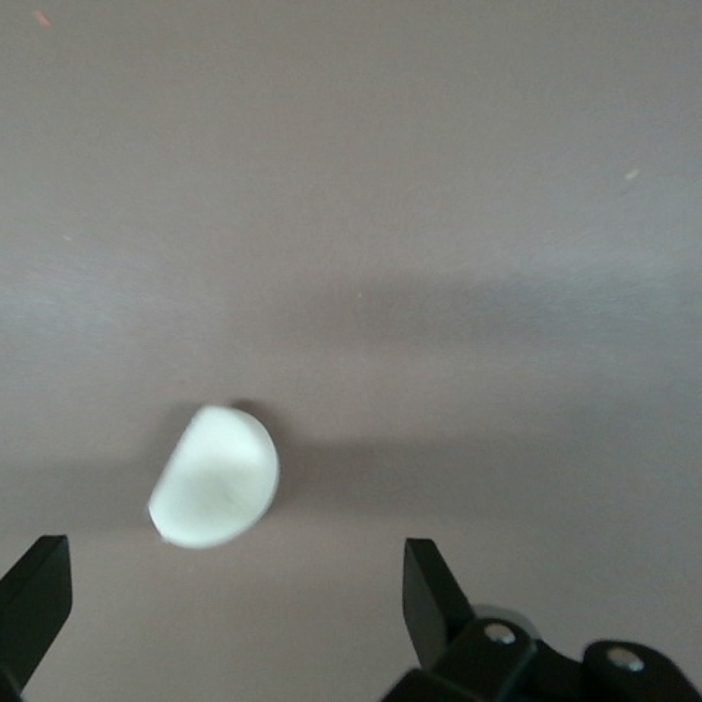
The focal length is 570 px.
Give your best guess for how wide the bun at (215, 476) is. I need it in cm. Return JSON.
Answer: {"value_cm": 5.0}
